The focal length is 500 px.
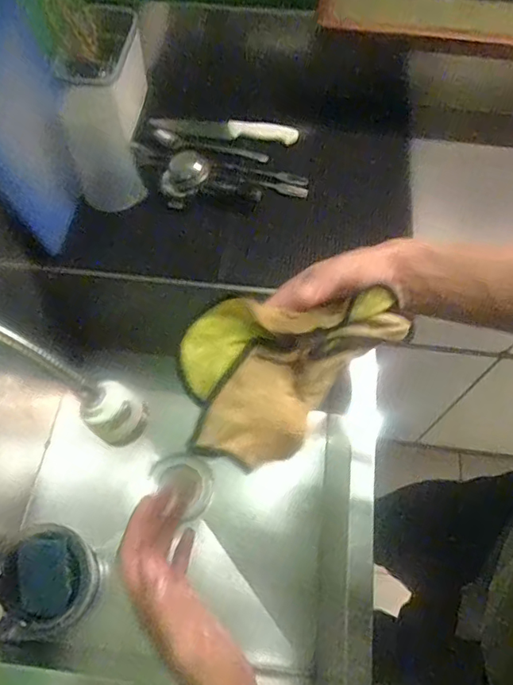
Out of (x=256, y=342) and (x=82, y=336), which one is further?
(x=82, y=336)

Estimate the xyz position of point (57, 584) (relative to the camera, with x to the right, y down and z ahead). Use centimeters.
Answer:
(-30.0, 36.5, 75.8)

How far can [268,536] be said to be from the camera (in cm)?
92.5

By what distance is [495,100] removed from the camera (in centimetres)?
87.2

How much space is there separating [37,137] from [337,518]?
0.84 metres

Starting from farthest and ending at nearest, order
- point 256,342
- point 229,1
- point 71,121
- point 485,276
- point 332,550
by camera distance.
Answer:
point 332,550
point 229,1
point 71,121
point 485,276
point 256,342

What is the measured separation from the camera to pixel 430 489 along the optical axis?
29.64 inches

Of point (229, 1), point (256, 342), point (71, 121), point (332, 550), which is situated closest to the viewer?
point (256, 342)

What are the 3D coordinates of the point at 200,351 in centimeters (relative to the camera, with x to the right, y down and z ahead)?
(-4.4, 0.7, 39.3)

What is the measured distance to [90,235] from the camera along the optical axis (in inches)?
32.66

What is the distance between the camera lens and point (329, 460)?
40.39 inches

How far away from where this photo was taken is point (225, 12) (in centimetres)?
86.7

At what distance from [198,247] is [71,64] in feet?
1.14

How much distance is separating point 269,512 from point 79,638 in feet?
1.22

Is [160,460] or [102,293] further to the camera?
[160,460]

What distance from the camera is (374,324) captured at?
16.25 inches

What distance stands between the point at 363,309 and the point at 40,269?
1.918 feet

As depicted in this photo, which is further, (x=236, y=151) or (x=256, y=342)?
(x=236, y=151)

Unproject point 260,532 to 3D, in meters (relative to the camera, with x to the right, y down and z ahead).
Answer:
(0.007, 0.349, 0.922)

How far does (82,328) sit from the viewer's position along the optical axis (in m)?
0.88

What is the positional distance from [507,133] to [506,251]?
2.232 ft

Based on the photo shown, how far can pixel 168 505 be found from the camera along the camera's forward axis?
0.45m

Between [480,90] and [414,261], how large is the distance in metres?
0.62
